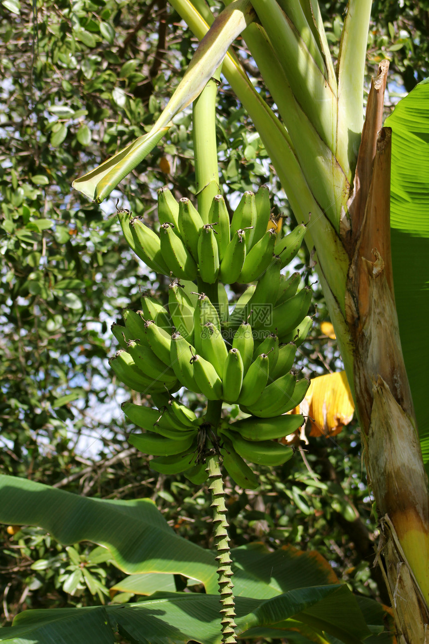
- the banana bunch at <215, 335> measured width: 36 cm
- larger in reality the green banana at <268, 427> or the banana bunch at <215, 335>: the banana bunch
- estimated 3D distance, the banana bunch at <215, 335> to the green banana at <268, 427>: 20 cm
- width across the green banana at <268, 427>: 4 cm
